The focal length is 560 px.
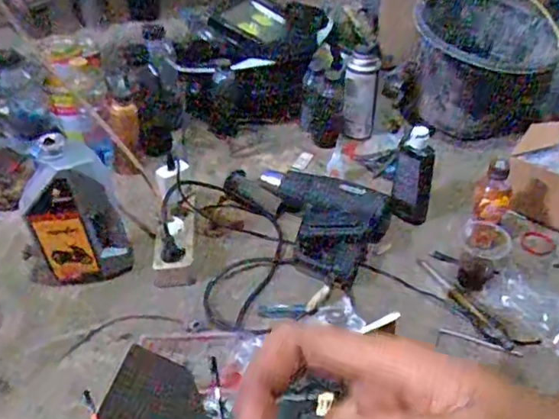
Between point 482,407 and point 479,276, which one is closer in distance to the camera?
point 482,407

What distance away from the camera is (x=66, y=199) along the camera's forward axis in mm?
747

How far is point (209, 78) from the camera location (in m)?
1.090

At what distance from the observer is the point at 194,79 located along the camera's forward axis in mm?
1111

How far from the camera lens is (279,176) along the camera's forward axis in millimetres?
945

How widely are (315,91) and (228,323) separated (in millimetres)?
496

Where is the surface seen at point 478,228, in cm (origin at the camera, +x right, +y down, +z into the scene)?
(29.9, 2.9, 82.0)

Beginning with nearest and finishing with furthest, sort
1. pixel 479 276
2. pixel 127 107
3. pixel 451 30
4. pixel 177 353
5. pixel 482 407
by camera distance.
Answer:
pixel 482 407
pixel 177 353
pixel 479 276
pixel 127 107
pixel 451 30

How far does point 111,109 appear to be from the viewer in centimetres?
96.6

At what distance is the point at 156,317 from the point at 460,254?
0.452 metres

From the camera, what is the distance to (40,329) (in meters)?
0.739

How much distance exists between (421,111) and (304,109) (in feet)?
0.759

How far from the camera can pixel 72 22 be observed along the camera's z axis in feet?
3.959

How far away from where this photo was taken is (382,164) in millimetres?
1018

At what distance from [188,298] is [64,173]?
0.769ft

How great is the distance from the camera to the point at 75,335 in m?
0.748

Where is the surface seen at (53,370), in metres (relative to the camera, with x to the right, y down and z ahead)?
(-0.279, 0.200, 0.716)

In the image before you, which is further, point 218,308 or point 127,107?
point 127,107

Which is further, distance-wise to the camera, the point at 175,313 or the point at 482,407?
the point at 175,313

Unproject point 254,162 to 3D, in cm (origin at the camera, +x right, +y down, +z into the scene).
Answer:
(-4.4, -8.7, 103.9)

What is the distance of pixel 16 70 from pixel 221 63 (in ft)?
1.150

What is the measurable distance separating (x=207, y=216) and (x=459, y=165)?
45.0 cm

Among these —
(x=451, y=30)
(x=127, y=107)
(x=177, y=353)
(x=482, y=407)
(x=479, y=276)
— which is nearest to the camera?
(x=482, y=407)
